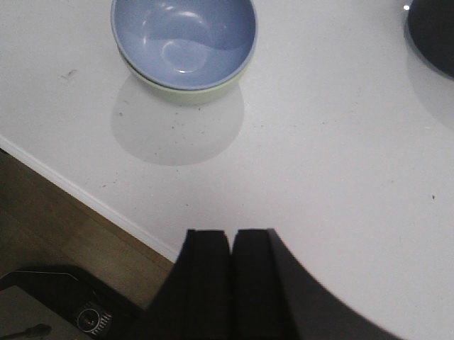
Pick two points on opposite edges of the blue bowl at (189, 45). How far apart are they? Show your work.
Actual span ~ 12.5 cm
Edges: (118, 45), (254, 45)
Apparent span = 254 - 118 = 136 px
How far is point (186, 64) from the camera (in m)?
0.385
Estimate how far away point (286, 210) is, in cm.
34.1
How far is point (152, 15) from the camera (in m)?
0.363
